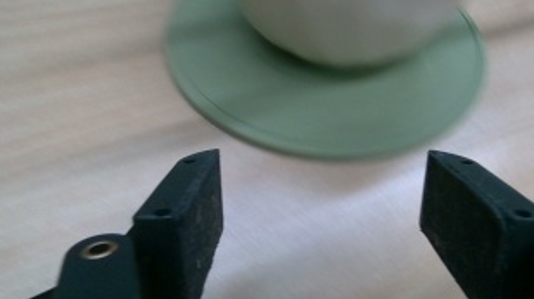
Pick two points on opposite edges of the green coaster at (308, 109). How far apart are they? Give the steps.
True size ≈ 14.2 cm
Opposite edges: (167, 48), (472, 98)
Size in pixels = √((472 - 167)² + (98 - 48)²) = 309 px
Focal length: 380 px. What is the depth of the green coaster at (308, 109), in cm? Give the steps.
Distance = focal length · true size / size in pixels = 380 · 14.2 / 309 = 17.5 cm
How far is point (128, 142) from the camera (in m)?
0.15
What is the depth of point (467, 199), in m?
0.08
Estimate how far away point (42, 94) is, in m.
0.16
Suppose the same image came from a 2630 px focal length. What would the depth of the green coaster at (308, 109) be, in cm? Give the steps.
Distance = focal length · true size / size in pixels = 2630 · 14.2 / 309 = 120.9 cm
